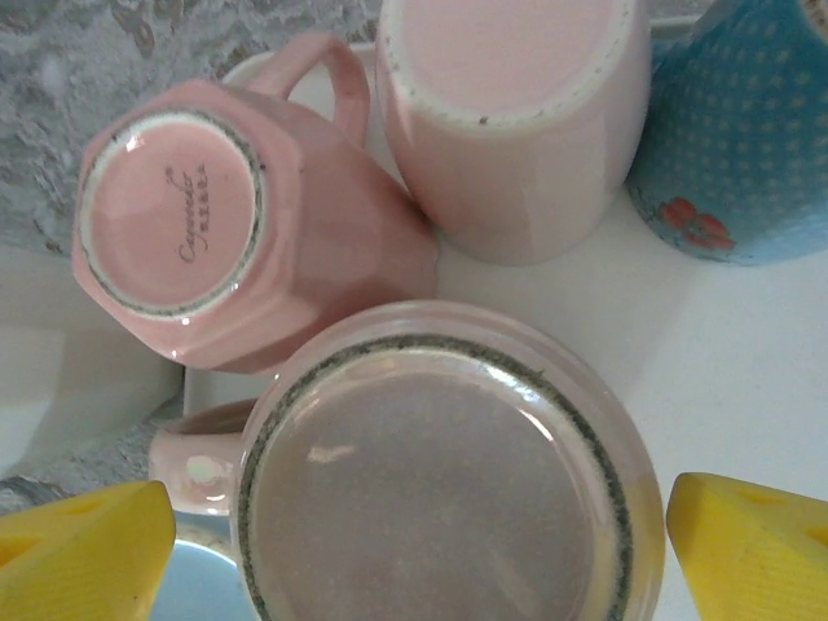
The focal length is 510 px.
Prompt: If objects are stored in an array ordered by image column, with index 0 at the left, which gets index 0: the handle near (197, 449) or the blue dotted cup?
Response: The handle.

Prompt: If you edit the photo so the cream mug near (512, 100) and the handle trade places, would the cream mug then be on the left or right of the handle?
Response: Left.

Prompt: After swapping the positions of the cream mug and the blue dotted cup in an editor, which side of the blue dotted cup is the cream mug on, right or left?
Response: Right.

